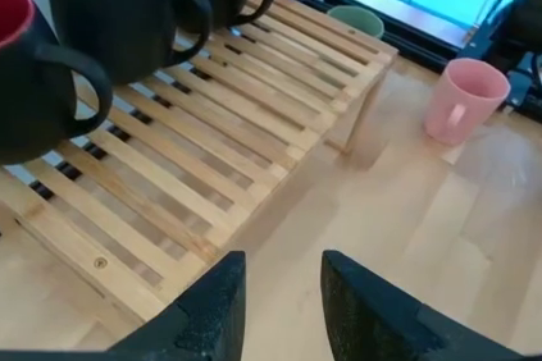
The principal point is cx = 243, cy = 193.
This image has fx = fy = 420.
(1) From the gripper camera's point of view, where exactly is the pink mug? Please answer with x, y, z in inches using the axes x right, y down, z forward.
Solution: [11.4, -4.8, 22.5]
